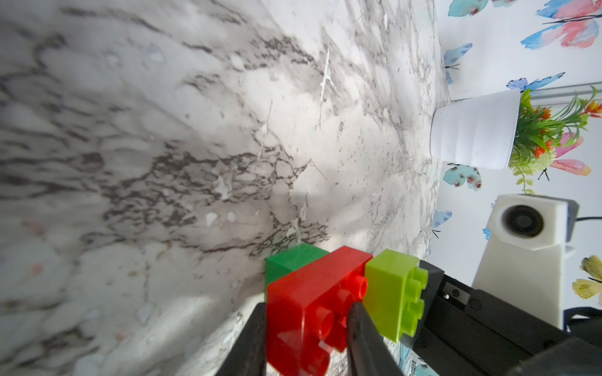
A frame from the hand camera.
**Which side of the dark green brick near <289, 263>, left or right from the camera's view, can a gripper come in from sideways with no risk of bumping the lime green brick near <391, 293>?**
left

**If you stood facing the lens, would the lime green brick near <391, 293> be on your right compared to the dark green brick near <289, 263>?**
no

